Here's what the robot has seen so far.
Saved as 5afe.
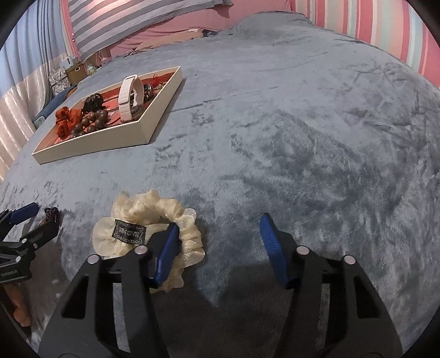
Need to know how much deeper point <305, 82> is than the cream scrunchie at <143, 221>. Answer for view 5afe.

approx. 144 millimetres

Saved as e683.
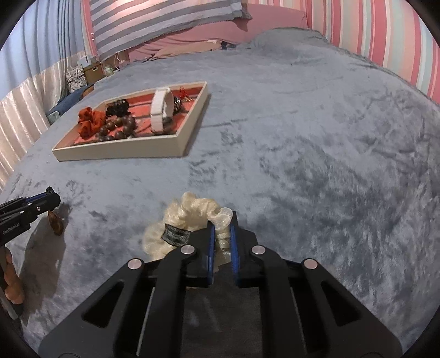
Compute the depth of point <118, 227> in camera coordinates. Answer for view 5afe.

approx. 103 millimetres

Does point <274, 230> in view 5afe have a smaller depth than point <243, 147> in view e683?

yes

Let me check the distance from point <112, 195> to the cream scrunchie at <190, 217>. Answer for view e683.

approx. 129 millimetres

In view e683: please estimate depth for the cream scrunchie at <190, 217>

approx. 117 millimetres

